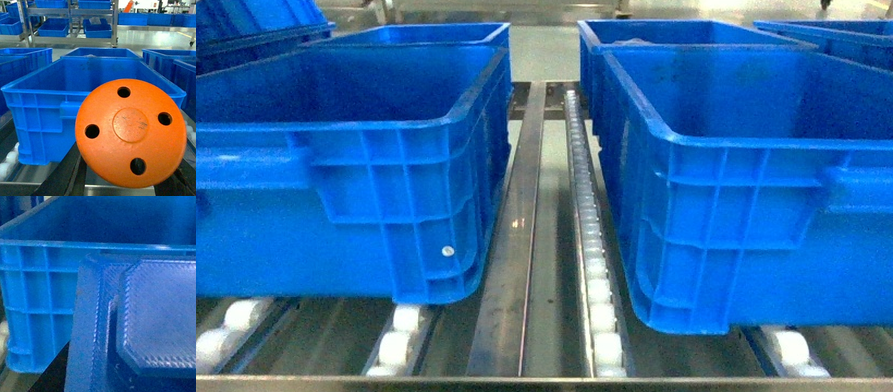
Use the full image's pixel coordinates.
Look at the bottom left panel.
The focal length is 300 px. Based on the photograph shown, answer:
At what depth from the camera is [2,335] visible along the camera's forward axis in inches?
17.41

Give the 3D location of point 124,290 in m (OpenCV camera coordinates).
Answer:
(0.005, -0.001, 0.062)

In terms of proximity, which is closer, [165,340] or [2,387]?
[165,340]

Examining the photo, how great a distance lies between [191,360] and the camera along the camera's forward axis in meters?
0.056

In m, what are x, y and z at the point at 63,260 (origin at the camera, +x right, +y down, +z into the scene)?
(-0.032, -0.032, 0.291)

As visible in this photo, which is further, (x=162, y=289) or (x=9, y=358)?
(x=9, y=358)

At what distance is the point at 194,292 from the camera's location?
0.204 ft

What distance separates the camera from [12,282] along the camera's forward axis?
0.311 meters

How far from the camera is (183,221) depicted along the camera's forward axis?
65.8 centimetres

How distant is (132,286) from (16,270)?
25.1cm

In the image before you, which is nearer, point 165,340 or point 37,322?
point 165,340

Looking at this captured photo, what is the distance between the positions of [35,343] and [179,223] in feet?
1.515

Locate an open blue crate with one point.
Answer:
[132,245]

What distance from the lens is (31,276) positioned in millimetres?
303

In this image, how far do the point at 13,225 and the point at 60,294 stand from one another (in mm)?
106

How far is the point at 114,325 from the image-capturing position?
6.2 cm

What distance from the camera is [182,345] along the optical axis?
5.7 cm

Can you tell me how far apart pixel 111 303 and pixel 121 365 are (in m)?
0.013
